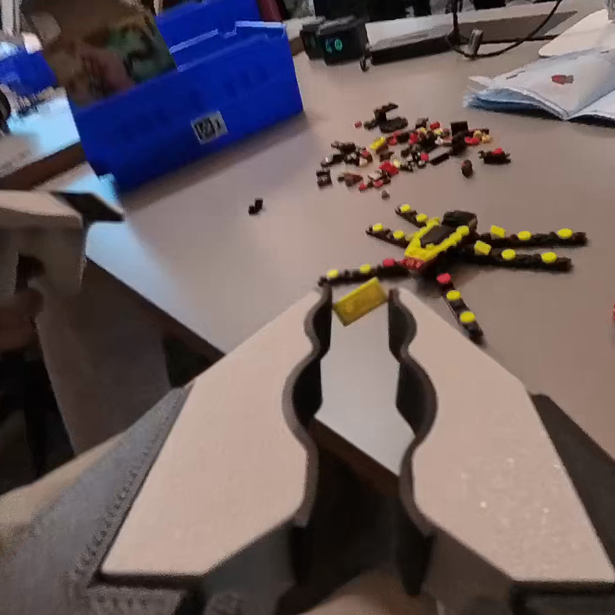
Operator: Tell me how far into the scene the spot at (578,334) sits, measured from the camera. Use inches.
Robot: ~9.6 inches
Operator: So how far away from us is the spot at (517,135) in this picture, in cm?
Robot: ~44.9 centimeters
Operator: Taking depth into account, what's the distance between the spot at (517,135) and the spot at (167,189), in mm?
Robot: ~405 millimeters
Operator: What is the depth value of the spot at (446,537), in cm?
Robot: ~6.5 centimeters
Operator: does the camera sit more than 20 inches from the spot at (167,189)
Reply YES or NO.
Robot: YES
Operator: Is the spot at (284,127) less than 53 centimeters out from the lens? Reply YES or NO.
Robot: NO
